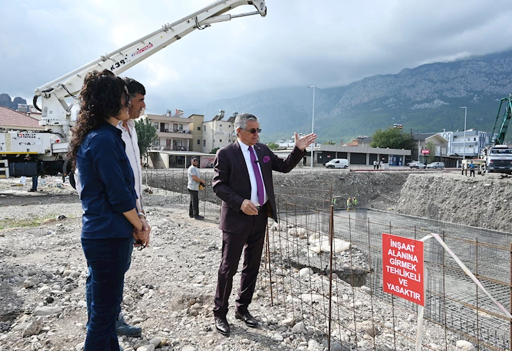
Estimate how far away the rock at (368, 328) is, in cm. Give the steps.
Endpoints: (356, 323), (378, 332)
Actual span ≈ 21.7 cm
Span in pixels = √((378 - 356)² + (332 - 323)²) = 24 px
Focal length ≈ 310 px
Distance = focal length × actual span / span in pixels = 310 × 21.7 / 24 = 280.3 cm
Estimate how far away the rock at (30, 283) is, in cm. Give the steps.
Endpoints: (23, 286), (38, 280)
Actual span ≈ 17.9 cm
Span in pixels = √((38 - 23)² + (286 - 280)²) = 16 px
Distance = focal length × actual span / span in pixels = 310 × 17.9 / 16 = 346.8 cm
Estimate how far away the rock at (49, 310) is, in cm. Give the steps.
Endpoints: (34, 311), (62, 309)
Actual span ≈ 25.1 cm
Span in pixels = √((62 - 34)² + (311 - 309)²) = 28 px
Distance = focal length × actual span / span in pixels = 310 × 25.1 / 28 = 277.9 cm
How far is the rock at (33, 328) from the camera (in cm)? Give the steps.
Endpoints: (23, 329), (41, 329)
Actual span ≈ 14.1 cm
Span in pixels = 41 - 23 = 18 px
Distance = focal length × actual span / span in pixels = 310 × 14.1 / 18 = 242.8 cm
